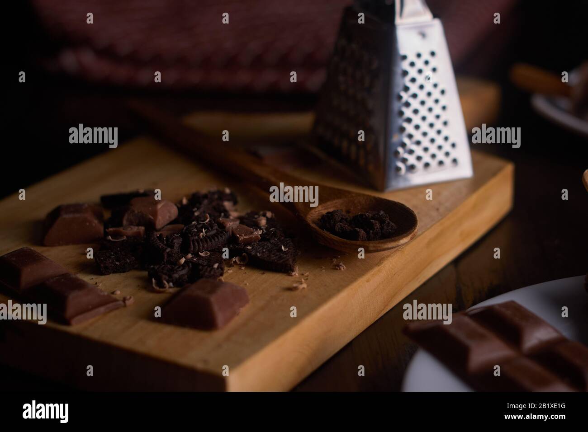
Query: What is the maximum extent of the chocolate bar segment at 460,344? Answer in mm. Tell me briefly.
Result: Looks like 40 millimeters.
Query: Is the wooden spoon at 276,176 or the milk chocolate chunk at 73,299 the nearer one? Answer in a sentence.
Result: The milk chocolate chunk is closer.
